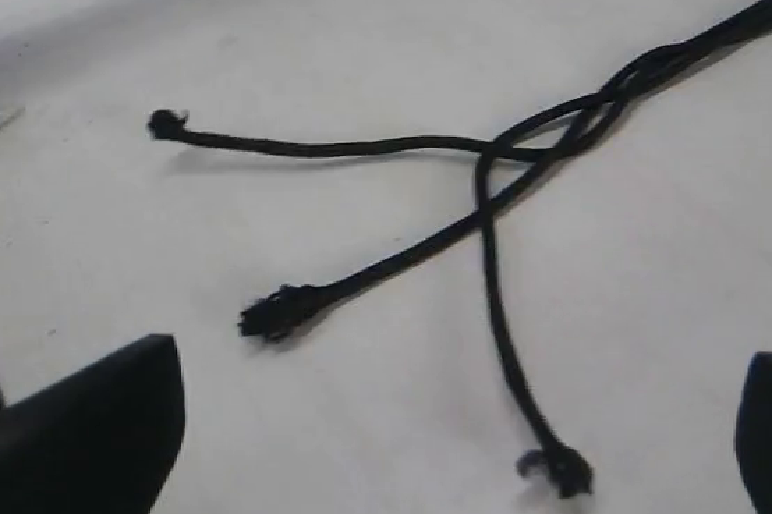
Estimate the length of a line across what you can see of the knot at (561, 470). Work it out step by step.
Actual span ≈ 2.4 cm
Edge pixels: (528, 452), (591, 487)
Apparent span = √((591 - 528)² + (487 - 452)²) = 72 px
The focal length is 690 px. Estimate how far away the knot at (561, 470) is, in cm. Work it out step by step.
Distance from the camera = focal length · actual span / apparent span = 690 · 2.4 / 72 = 23.0 cm
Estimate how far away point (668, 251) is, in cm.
31.0
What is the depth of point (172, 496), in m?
0.244
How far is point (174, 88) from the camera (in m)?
0.397
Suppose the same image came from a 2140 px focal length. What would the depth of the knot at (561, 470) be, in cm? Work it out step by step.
Distance from the camera = focal length · actual span / apparent span = 2140 · 2.4 / 72 = 71.3 cm
